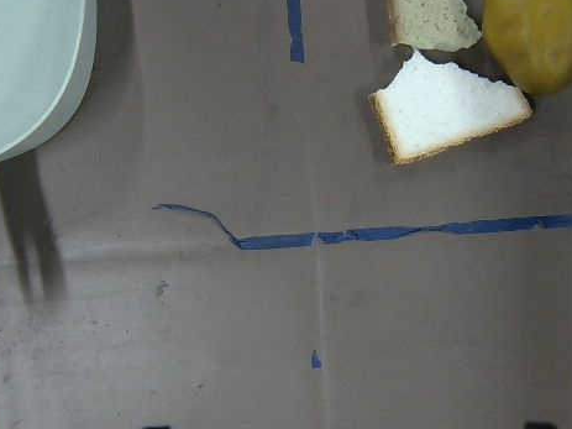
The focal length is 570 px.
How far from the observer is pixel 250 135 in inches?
17.33

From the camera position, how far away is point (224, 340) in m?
0.447

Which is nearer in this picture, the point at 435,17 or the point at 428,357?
the point at 435,17

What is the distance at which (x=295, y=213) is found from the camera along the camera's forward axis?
44.2cm

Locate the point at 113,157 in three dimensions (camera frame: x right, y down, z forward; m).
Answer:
(-0.131, -0.043, 0.443)

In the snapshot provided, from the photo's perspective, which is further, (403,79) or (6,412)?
(6,412)

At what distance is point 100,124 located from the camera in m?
0.442

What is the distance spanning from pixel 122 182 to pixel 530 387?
1.168 ft

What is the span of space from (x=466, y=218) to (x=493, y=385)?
13.4 centimetres

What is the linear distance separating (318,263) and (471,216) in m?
0.124

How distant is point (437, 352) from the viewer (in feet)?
1.460

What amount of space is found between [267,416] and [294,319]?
8.0 centimetres

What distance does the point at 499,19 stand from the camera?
1.304 ft

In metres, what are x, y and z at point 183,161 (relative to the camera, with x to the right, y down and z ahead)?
(-0.078, -0.040, 0.442)

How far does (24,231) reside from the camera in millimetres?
446

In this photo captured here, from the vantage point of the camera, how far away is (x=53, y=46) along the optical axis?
43.7 cm

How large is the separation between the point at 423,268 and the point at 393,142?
10.1 centimetres

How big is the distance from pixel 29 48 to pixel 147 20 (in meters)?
0.091

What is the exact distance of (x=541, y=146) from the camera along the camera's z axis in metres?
0.437

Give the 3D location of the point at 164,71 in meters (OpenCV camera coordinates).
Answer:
(-0.091, -0.108, 0.439)
